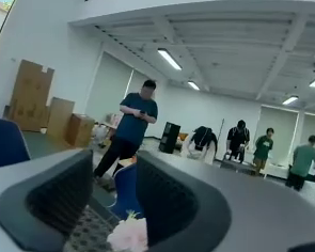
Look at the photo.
**How far apart are the point at 76,69 and the point at 244,133 in real space, point to point? In m, please.**
~4.19m.

**Is the point at 142,33 at less than 8m from the camera? Yes or no?**
Yes.

**Which of these two is further from the camera: the point at 9,49, the point at 76,69?**
The point at 76,69.

**How far is the point at 175,36 located from the point at 142,33? In m, please.**
~0.83m.

